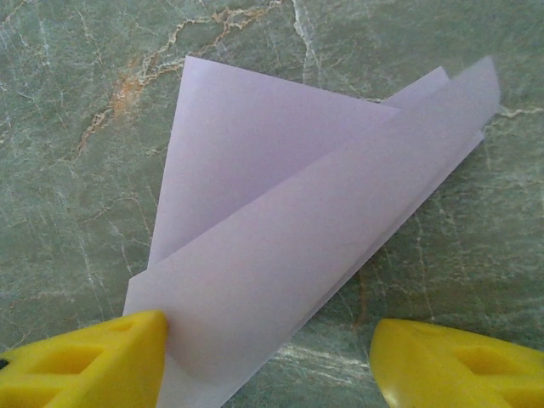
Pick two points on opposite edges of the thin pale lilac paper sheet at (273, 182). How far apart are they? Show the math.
Actual size ≈ 7.3 cm
Opposite edges: (180, 92), (360, 266)
Size in pixels = √((360 − 180)² + (266 − 92)²) = 250 px
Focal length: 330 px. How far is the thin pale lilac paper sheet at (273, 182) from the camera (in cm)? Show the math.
Depth = focal length × actual size ÷ size in pixels = 330 × 7.3 ÷ 250 = 9.6 cm
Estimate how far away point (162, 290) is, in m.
0.100
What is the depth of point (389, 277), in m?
0.087
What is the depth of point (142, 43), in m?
0.105
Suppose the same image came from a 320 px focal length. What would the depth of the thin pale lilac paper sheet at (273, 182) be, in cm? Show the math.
Depth = focal length × actual size ÷ size in pixels = 320 × 7.3 ÷ 250 = 9.3 cm
